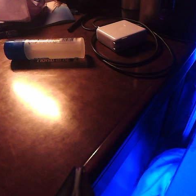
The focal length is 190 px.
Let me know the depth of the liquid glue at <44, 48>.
13.5 in
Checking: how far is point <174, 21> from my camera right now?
16.5 in
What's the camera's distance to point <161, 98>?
11.5 in
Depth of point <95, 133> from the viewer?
8.8 in
